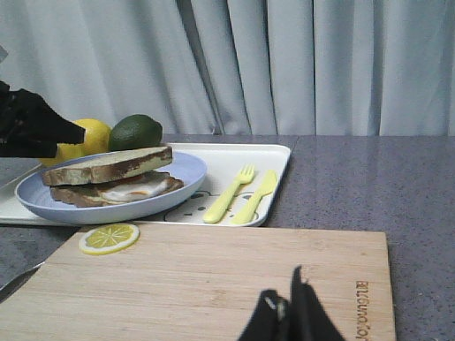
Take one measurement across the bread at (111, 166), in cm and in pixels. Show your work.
Physical size ≈ 16.0 cm
Endpoints: (44, 183), (172, 152)
Size in pixels = sqrt((172 - 44)^2 + (183 - 152)^2) = 132 px
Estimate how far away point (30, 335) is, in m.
0.334
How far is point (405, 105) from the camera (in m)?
0.731
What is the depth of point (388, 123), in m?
0.748
